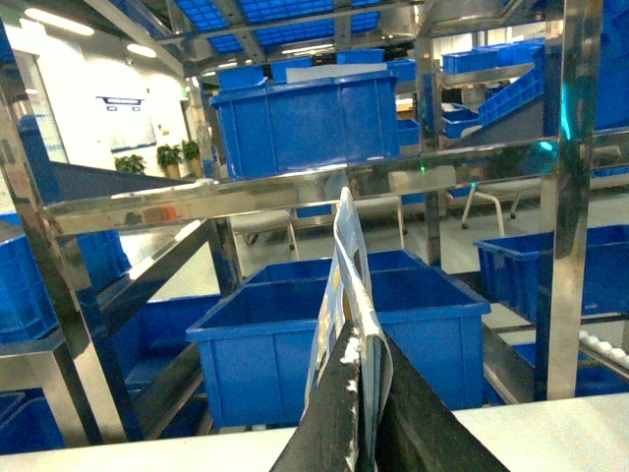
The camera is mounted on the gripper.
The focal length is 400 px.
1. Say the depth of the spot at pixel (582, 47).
0.405 meters
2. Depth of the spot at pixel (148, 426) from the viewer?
0.707 meters
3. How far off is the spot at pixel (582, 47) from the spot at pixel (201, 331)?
0.606 meters
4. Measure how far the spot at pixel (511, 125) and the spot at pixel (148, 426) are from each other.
0.803 meters
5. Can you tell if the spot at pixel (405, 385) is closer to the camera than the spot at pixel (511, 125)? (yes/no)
Yes
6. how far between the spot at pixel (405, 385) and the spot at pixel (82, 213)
0.534 meters
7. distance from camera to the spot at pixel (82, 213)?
0.497 meters
